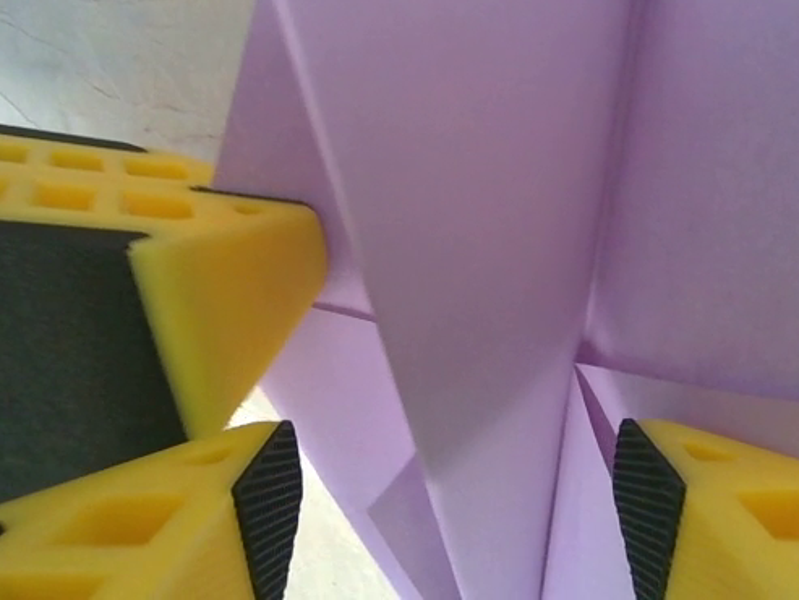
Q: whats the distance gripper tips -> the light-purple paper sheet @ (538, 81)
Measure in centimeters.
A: 5.8 cm
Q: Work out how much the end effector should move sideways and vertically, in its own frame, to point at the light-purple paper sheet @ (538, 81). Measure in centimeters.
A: right by 1.3 cm / up by 4.7 cm
